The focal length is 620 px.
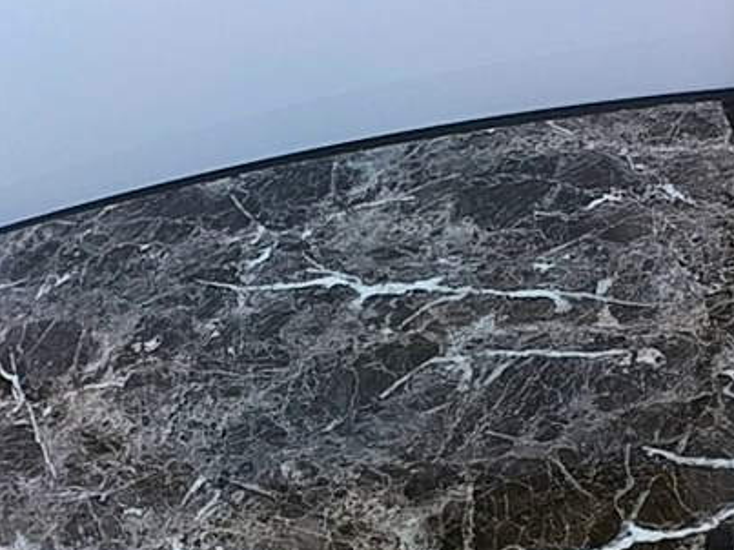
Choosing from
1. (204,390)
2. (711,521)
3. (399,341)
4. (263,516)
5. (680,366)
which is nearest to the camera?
(711,521)

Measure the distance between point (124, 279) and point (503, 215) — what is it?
1.046ft

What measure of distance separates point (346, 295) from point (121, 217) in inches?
10.80

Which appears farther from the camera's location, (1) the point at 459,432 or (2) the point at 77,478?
(2) the point at 77,478

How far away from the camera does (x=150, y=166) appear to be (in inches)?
23.14

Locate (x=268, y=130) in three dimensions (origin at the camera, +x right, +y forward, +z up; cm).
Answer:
(-8.9, 54.6, 12.9)

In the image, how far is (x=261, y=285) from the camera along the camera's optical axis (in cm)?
45.4

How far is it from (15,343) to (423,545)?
41.9 centimetres

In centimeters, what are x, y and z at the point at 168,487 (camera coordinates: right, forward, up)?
(-13.0, 37.6, -13.6)

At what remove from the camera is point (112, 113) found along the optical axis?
1.765 ft

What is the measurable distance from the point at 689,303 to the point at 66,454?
44.1cm

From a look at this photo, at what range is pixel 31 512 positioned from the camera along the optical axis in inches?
15.61

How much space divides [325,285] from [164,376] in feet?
0.44

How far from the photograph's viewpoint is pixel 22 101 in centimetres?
52.8

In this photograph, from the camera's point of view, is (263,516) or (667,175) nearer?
(263,516)

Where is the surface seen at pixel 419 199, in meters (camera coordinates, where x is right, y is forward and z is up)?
(0.039, 0.456, 0.056)

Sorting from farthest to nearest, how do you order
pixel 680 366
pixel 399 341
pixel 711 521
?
pixel 399 341 → pixel 680 366 → pixel 711 521

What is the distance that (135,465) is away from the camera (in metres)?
0.39

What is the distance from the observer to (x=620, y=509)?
11.16 inches

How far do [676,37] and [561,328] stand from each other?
0.27 m

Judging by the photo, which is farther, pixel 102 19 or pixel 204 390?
pixel 102 19

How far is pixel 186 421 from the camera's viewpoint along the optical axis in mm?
403

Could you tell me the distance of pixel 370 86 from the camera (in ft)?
1.64
